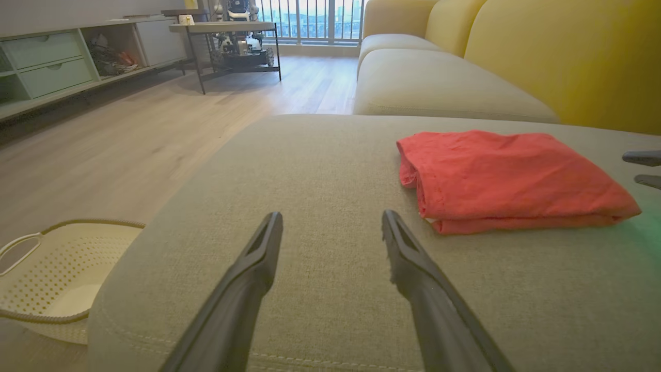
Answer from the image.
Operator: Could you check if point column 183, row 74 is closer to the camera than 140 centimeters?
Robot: No
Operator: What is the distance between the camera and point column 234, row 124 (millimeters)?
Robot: 1469 millimeters
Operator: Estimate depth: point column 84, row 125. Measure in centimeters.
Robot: 142.9 centimeters
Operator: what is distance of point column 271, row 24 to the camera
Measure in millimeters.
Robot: 2030 millimeters
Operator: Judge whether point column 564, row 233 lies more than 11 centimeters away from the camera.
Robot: Yes
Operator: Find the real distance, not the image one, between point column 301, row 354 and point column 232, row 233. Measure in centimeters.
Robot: 12.8 centimeters
